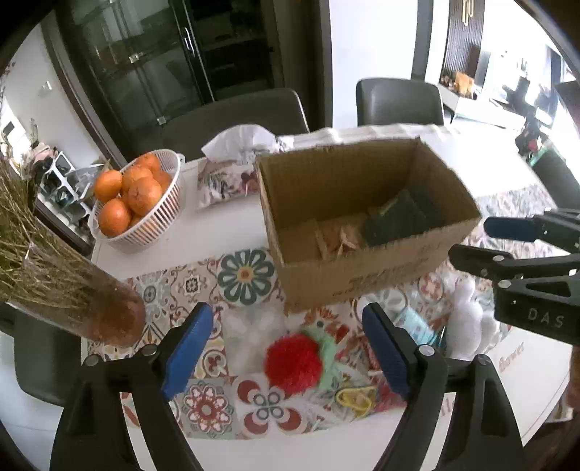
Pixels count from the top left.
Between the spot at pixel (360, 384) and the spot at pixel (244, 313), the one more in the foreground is the spot at pixel (360, 384).
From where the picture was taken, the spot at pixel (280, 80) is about 123 centimeters away.
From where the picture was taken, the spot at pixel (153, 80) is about 87 centimeters away.
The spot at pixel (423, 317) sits 28 centimeters from the camera.
